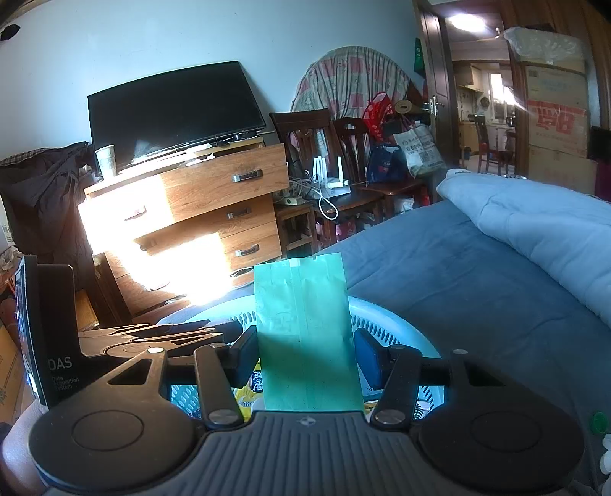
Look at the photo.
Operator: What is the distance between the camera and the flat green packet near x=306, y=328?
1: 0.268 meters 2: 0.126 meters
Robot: 2
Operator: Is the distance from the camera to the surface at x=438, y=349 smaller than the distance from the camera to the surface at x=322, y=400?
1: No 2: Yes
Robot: 1
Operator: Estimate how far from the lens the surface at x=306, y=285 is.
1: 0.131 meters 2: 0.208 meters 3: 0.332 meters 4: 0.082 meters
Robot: 1
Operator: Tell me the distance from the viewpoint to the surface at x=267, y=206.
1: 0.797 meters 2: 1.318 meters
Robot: 2
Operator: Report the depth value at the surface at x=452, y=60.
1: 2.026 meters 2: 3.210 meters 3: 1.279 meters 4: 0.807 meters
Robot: 1
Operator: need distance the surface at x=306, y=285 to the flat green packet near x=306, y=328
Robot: 0.020 meters
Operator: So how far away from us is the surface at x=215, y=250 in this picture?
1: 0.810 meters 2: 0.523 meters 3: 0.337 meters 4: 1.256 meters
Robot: 4
